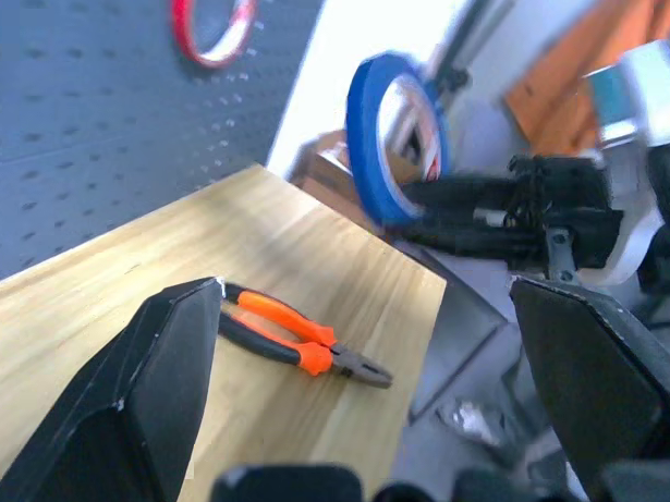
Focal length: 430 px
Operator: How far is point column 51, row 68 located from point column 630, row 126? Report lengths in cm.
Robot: 31.1 centimeters or so.
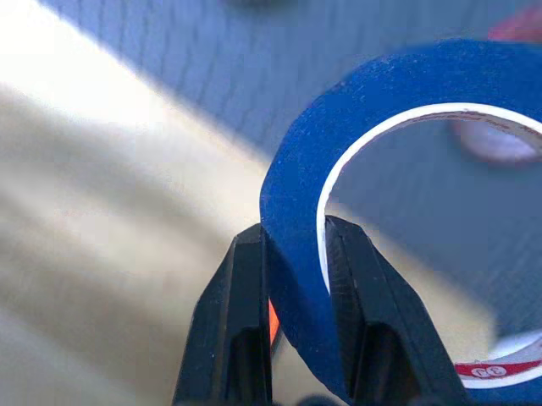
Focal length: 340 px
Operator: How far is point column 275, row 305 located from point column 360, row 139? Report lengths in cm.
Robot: 5.3 centimeters or so.
